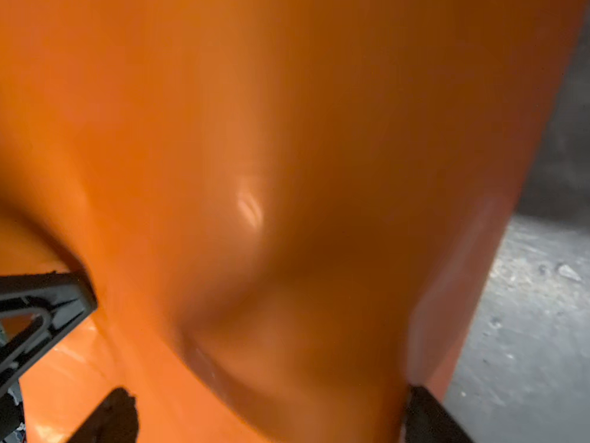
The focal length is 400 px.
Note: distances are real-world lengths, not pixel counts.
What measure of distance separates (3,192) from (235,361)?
104 millimetres

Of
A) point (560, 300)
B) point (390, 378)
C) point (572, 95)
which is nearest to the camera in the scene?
point (390, 378)

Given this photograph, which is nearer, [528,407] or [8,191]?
[8,191]

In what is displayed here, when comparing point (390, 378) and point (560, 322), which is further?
point (560, 322)

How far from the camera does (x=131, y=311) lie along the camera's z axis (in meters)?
0.123

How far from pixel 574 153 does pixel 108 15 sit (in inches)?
4.92

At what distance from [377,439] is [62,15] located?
110 mm

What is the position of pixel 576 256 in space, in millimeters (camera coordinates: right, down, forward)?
(83, 9, 129)

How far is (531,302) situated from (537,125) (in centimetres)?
5.5

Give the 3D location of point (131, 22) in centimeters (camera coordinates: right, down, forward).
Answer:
(-2.9, -3.3, 6.6)

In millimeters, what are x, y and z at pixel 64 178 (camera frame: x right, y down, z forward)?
(-70, -12, 114)

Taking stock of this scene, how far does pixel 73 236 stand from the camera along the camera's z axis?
0.125 meters

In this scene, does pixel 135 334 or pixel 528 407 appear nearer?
pixel 135 334

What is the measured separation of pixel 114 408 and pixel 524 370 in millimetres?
133

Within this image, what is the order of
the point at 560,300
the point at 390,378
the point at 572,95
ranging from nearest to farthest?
1. the point at 390,378
2. the point at 572,95
3. the point at 560,300

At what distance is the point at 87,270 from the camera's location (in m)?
0.130

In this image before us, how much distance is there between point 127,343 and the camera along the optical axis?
0.130 meters

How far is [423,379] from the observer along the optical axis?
10.2 centimetres

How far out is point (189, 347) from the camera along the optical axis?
114 millimetres

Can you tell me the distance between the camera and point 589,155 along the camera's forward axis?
11.8 centimetres

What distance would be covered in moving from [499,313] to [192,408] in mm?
106

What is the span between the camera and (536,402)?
0.499 ft

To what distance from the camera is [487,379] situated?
15.7cm
